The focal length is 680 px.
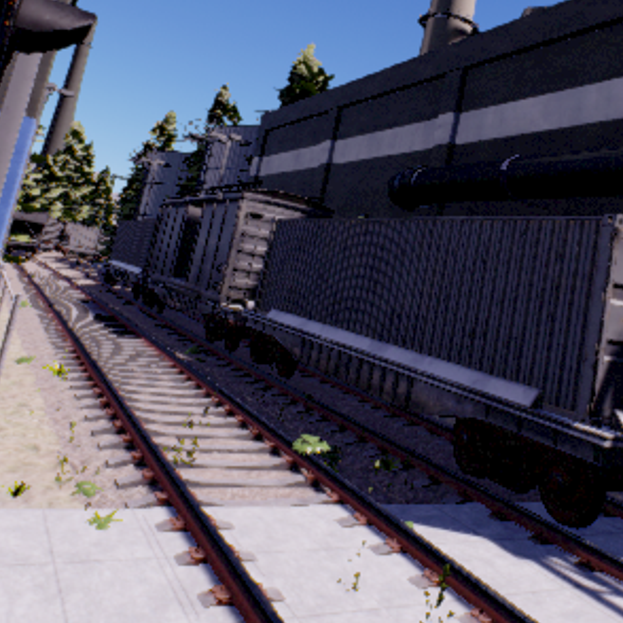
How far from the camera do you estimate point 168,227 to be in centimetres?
2930

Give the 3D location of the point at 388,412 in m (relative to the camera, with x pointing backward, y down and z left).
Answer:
(-15.83, 2.16, -1.84)

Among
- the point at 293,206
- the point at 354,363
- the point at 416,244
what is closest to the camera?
the point at 416,244

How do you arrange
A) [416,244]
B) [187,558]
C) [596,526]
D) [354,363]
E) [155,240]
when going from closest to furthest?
[187,558] → [596,526] → [416,244] → [354,363] → [155,240]

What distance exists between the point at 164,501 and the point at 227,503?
0.75 m

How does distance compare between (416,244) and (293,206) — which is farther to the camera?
(293,206)

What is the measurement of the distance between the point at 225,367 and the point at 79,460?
31.7 feet

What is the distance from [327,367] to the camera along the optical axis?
1476cm

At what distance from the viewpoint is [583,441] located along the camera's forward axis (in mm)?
8228

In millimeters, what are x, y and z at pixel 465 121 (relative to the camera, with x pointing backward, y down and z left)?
(-19696, -5786, -4704)

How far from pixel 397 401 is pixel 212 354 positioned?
9.94m

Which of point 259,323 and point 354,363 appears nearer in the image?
point 354,363

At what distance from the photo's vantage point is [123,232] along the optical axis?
4140 cm

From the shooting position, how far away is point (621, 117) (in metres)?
14.0

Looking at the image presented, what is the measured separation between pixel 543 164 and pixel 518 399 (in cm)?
700

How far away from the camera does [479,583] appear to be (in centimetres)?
660

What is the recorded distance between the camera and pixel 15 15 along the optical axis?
123 inches

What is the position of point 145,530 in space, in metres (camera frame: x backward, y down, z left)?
(-7.45, 2.02, 1.50)

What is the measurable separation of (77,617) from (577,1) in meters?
16.1

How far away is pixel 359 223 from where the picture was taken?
14649 mm

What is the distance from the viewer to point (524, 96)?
679 inches

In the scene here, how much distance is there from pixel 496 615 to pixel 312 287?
10.7 m
